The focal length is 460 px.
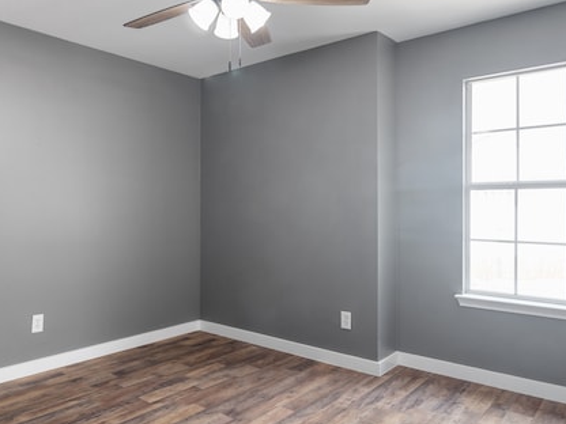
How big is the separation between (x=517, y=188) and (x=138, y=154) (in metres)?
2.90

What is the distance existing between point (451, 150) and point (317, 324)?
1638mm

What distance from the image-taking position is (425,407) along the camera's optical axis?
292cm

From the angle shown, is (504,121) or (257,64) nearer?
(504,121)

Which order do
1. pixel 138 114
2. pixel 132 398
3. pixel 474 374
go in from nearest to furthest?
1. pixel 132 398
2. pixel 474 374
3. pixel 138 114

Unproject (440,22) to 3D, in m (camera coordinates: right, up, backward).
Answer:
(1.05, 1.29, -3.33)

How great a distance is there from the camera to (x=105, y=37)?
3367 millimetres

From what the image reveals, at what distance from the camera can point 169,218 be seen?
4238mm

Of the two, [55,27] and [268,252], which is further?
[268,252]

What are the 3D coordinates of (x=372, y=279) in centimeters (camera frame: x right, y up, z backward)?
(64, -49, -348)

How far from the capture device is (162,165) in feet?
13.7

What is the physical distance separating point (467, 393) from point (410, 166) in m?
1.62

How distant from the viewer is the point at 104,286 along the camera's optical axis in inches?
144

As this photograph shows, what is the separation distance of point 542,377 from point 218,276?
2.63 metres

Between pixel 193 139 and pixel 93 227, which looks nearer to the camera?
pixel 93 227

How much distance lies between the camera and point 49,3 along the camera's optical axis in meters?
2.79

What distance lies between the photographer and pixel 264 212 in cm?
409

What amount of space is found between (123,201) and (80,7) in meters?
1.55

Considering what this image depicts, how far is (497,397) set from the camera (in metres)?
3.10

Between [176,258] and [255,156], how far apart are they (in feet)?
3.99

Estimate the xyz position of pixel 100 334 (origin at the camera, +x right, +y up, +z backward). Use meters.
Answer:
(-1.48, -1.00, -3.60)

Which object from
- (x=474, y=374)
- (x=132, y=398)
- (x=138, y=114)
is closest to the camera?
(x=132, y=398)

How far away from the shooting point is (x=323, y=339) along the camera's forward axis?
12.2 feet
